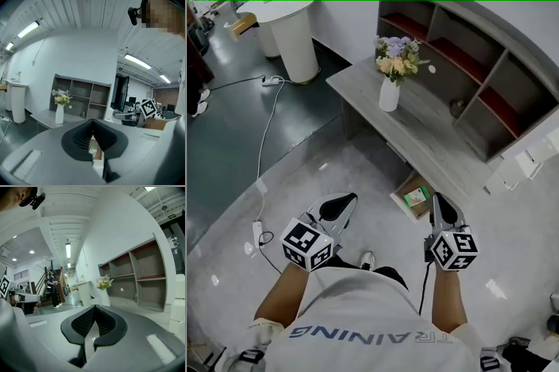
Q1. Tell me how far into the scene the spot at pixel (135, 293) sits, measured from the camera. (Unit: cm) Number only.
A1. 54

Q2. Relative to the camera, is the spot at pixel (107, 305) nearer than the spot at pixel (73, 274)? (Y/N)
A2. Y

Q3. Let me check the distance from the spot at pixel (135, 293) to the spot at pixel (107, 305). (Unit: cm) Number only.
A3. 36

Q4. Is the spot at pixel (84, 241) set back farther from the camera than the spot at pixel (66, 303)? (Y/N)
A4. N

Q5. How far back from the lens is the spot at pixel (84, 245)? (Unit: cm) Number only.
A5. 170

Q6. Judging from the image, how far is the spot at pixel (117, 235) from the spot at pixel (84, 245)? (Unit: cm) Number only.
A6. 142

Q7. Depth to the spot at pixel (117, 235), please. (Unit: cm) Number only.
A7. 54

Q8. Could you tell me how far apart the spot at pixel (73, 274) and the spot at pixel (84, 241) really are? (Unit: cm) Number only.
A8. 263

